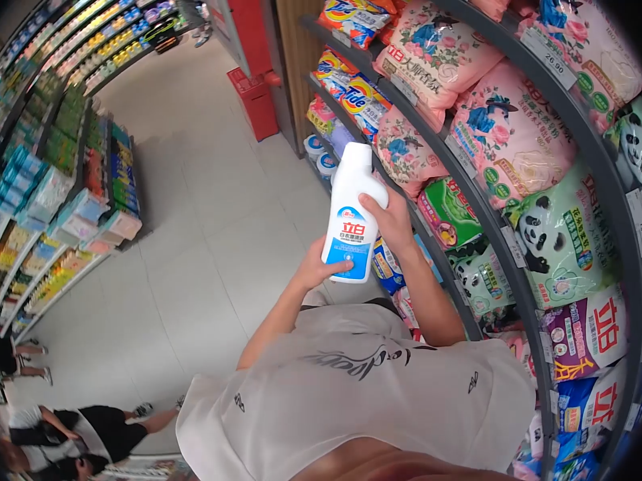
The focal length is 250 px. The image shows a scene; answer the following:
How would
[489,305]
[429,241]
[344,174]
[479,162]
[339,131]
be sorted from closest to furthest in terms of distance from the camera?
1. [344,174]
2. [479,162]
3. [489,305]
4. [429,241]
5. [339,131]

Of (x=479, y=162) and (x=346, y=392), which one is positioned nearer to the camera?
(x=346, y=392)

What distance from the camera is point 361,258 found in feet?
1.401

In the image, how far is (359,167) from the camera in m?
0.361

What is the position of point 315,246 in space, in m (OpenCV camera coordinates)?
(-0.011, 0.011, 0.450)

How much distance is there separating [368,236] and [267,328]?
266 mm

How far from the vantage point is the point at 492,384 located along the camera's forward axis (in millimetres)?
183

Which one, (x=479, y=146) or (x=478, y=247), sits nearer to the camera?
(x=479, y=146)

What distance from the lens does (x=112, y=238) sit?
1300mm

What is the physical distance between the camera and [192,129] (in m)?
1.967

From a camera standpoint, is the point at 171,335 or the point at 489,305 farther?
the point at 171,335

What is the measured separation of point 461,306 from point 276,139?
1.739m

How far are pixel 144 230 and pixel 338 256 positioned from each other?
1945 millimetres

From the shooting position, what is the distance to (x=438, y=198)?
2.183 ft

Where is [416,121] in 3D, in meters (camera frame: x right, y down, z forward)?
(0.235, -0.290, 0.518)

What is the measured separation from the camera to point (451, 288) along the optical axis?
0.765m

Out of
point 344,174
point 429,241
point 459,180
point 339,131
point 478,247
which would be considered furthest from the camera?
point 339,131

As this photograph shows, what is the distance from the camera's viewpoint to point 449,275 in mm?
753

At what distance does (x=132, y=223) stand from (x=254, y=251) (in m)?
0.955

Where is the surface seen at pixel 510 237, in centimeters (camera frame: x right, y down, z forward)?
(40.9, -0.9, 41.3)

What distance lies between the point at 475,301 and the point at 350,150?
627mm

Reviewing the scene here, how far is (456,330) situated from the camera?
402mm

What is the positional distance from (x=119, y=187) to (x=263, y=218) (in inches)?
44.22
